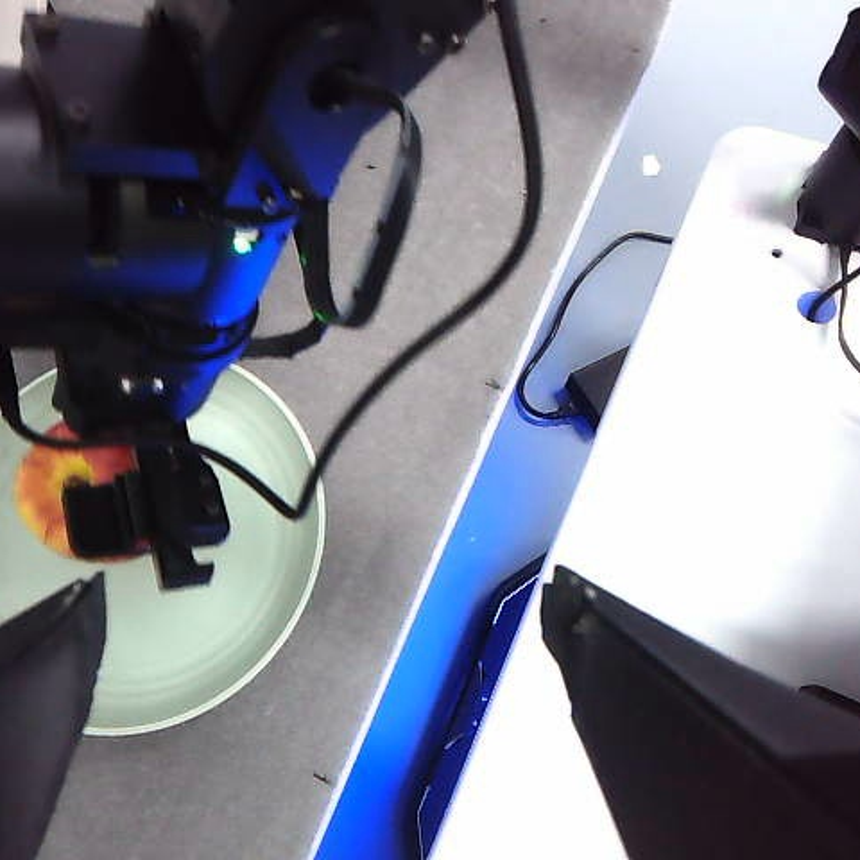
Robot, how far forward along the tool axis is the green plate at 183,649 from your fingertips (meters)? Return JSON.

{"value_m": 0.231}

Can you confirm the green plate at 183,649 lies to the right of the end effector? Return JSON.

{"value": false}

